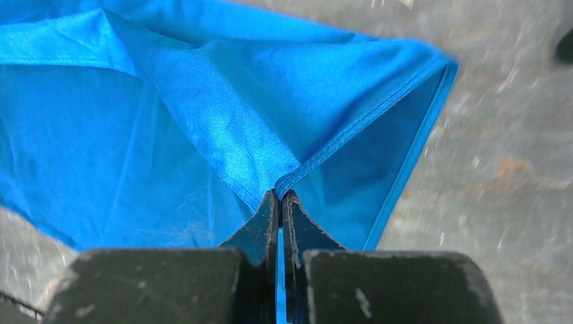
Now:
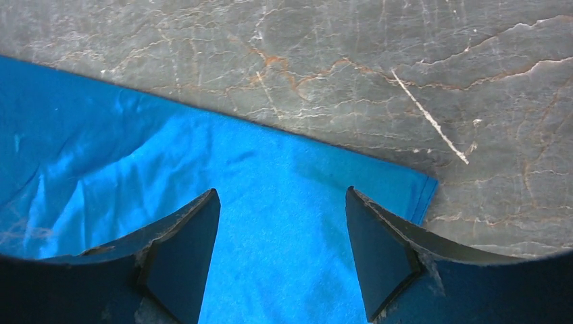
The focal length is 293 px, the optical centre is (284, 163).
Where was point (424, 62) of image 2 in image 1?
out of view
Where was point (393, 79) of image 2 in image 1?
out of view
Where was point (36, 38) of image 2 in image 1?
out of view
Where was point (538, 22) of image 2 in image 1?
out of view
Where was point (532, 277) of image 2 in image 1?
on the gripper
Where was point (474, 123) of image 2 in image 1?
out of view
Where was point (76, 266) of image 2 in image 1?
on the gripper
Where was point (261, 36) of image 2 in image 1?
out of view
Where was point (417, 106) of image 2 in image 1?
out of view
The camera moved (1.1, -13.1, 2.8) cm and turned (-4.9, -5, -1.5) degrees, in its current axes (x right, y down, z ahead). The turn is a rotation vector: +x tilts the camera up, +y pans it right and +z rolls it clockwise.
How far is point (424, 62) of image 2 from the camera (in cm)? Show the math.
Same point in image 1: out of view, so can't triangulate
Estimated depth ~ 16.6 cm
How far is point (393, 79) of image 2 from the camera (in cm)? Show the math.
Same point in image 1: out of view, so can't triangulate
Estimated depth ~ 17.3 cm
